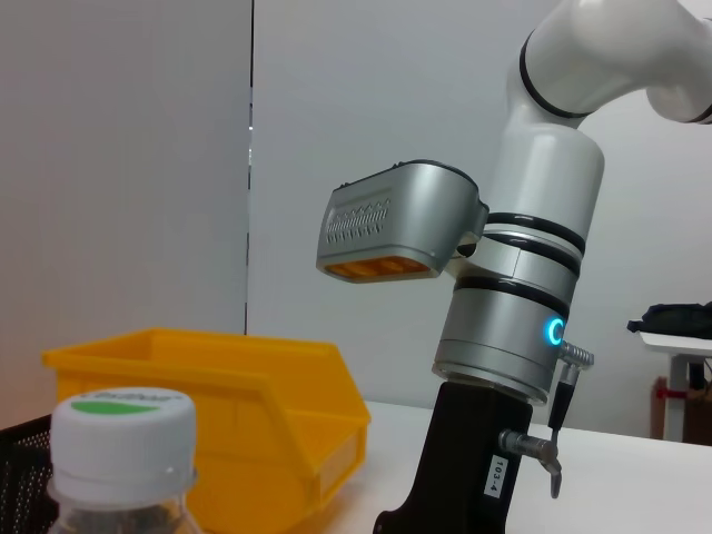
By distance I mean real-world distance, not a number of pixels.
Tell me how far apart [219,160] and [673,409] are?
180.4 centimetres

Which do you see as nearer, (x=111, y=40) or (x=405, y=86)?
(x=111, y=40)

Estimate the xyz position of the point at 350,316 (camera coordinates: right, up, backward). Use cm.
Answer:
(0.3, -6.2, -90.3)

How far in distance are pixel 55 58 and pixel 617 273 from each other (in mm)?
2533

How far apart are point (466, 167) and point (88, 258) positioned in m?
0.455

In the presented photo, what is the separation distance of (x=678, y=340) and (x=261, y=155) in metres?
1.643

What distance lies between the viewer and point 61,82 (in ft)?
1.981

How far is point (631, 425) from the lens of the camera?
2787 millimetres

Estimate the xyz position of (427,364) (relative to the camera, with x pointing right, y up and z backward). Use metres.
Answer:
(0.103, -0.122, -0.876)

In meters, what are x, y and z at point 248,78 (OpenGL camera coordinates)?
(-0.134, 0.258, -0.913)

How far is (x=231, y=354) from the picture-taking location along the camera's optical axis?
613mm

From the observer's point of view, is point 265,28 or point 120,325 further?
point 265,28

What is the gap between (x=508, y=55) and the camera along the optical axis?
2.683 feet

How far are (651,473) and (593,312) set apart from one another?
223.2 cm

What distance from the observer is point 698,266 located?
2651 millimetres

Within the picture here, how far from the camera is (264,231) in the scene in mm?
930

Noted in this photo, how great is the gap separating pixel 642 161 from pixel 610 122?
0.197m

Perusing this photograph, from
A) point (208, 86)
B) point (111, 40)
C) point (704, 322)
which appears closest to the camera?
point (111, 40)

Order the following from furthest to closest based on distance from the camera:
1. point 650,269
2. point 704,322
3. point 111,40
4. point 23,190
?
point 650,269 > point 704,322 > point 111,40 > point 23,190

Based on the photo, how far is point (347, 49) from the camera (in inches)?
34.50

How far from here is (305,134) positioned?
0.901m

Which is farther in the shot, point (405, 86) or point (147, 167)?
point (405, 86)

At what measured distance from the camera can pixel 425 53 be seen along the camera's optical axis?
84.7cm
